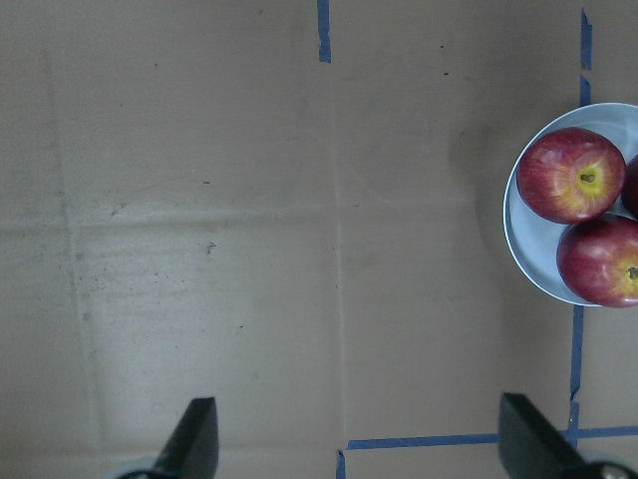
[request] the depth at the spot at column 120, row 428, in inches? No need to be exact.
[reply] Approx. 18 in
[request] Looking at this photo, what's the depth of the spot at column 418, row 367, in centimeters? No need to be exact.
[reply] Approx. 45 cm
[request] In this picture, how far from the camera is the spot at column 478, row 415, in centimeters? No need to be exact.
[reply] Approx. 46 cm
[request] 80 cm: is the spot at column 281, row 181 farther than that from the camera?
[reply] Nope
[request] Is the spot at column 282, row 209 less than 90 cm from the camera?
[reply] Yep
